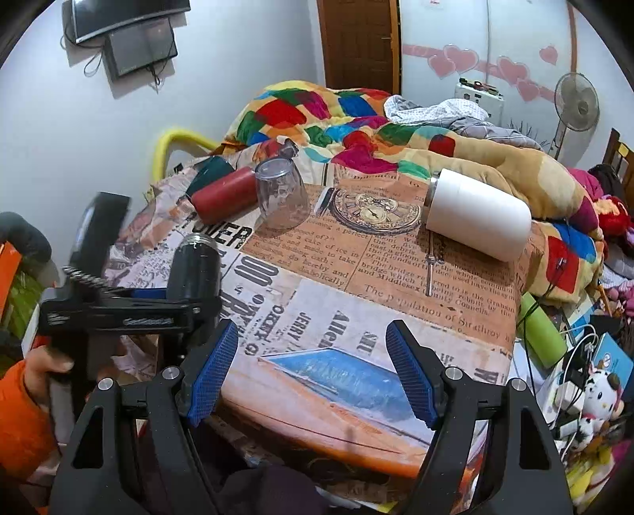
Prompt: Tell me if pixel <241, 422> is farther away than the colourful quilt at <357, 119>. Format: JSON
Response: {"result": false}

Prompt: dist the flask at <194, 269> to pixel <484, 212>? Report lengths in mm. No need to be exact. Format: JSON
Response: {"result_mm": 323}

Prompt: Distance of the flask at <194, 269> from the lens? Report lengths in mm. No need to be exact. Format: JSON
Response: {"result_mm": 240}

